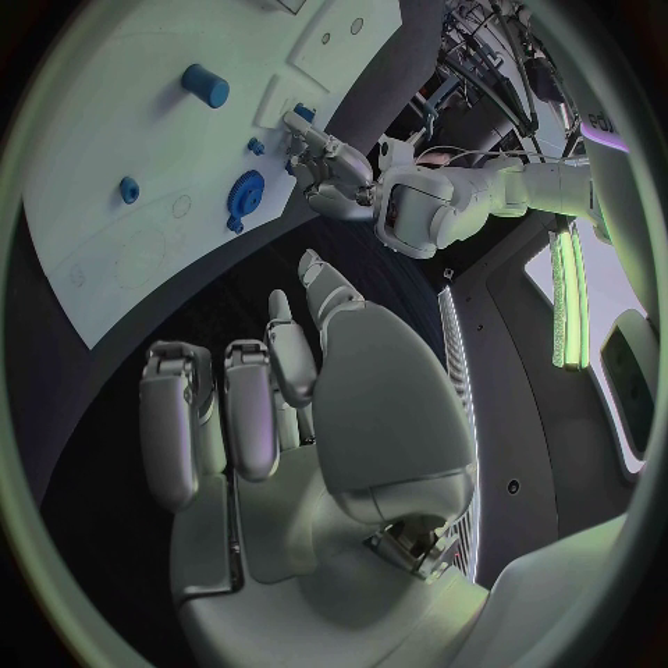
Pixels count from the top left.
the spot at pixel column 238, row 171 depth estimate (centimeters) = 18
Euclidean the spot at pixel column 465, row 249–the spot at pixel column 238, row 171 (centimeters) = 327
true distance the spot at pixel column 176, row 294 to the spot at pixel column 490, row 394 (centimeters) = 197
